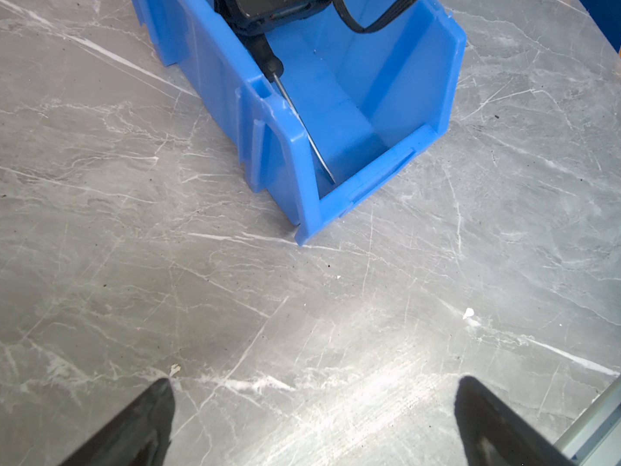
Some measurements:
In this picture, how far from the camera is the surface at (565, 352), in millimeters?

278mm

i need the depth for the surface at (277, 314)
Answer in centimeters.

23.1cm

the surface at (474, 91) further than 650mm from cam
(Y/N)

N

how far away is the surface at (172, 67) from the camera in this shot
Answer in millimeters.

267mm

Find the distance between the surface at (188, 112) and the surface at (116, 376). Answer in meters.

0.198m

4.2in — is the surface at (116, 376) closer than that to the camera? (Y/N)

N

